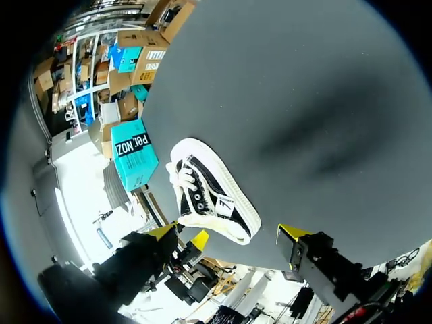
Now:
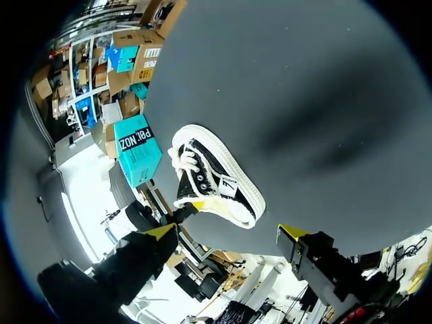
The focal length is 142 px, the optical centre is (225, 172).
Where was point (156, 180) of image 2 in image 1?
[151, 185]
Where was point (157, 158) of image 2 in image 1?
[153, 165]
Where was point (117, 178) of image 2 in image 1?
[111, 178]
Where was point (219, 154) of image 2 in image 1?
[217, 172]
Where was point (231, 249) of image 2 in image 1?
[226, 260]
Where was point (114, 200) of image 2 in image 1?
[107, 200]
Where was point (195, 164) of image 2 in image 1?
[193, 182]
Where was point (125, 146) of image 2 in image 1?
[122, 152]
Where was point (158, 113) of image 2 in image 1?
[157, 120]
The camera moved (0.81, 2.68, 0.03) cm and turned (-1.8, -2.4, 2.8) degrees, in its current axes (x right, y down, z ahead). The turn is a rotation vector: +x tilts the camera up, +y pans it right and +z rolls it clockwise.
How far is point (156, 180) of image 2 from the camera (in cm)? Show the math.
In image 1: (151, 185)
Lens distortion: too large to triangulate
Estimated depth ≈ 73.3 cm
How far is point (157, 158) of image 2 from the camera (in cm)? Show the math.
In image 1: (153, 165)
Lens distortion: too large to triangulate
Estimated depth ≈ 50.9 cm
